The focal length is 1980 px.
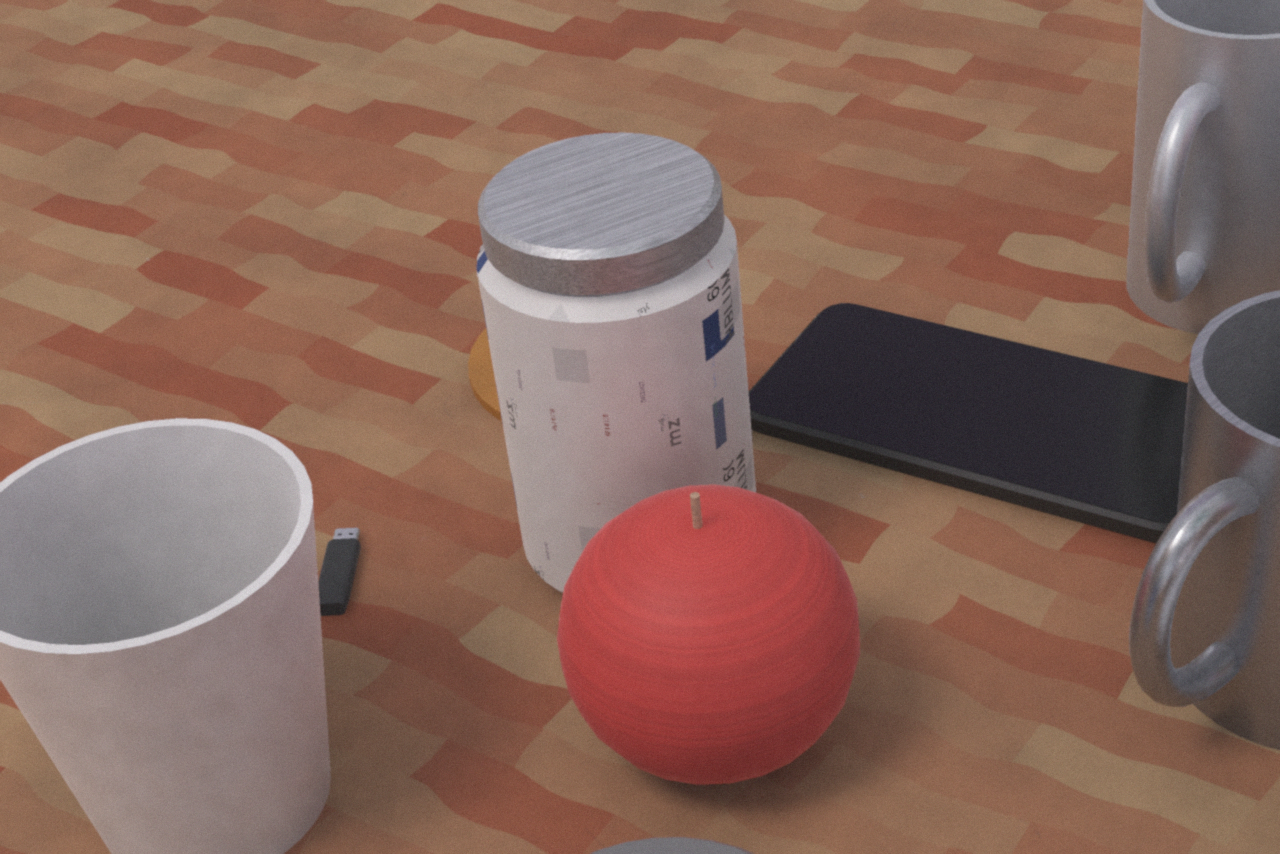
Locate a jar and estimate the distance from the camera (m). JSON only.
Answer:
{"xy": [612, 333], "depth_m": 0.533}

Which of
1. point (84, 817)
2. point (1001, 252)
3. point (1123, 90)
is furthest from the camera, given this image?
point (1123, 90)

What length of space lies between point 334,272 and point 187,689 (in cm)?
32.4

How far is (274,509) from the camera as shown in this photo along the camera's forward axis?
52.9 centimetres

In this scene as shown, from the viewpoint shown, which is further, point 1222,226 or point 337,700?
point 1222,226

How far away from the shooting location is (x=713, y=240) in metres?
0.542

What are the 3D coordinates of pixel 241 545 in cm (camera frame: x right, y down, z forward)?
(-11.0, 3.3, 54.4)

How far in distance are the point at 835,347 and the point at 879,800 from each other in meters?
0.203

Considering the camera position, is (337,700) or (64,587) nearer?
(64,587)

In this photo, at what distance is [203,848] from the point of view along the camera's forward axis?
0.517 metres

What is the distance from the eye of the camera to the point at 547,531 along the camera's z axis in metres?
0.587

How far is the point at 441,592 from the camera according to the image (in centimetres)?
61.4

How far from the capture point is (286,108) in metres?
0.894

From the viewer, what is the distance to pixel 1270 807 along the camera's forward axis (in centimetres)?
51.4

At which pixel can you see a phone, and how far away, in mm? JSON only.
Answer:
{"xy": [982, 416], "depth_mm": 647}

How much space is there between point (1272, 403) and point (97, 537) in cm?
32.5

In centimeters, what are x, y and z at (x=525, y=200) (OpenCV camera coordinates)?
(-3.2, -6.3, 54.7)

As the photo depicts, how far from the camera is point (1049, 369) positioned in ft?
2.178

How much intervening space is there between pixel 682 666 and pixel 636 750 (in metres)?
0.032
